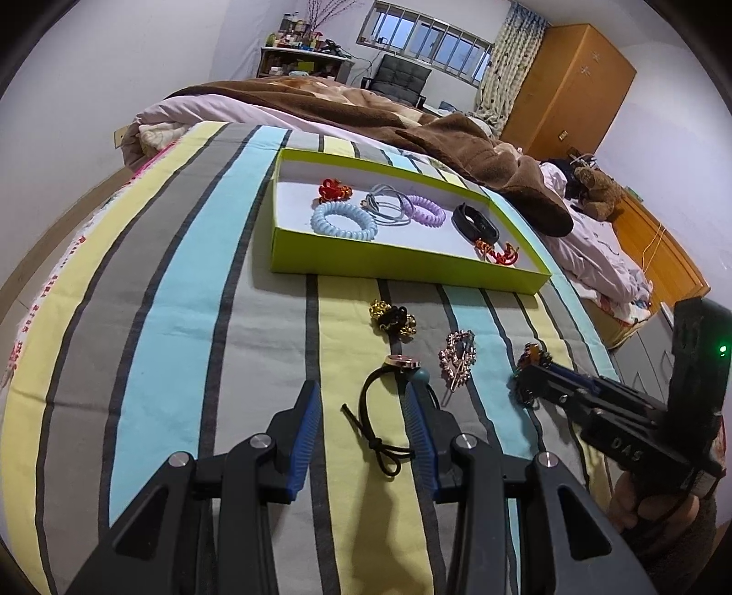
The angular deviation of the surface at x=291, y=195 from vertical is 89 deg.
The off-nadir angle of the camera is 46 deg.
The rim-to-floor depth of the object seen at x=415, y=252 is 1.2 inches.
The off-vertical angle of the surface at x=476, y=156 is 56 deg.
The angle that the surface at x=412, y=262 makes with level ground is 87 deg.
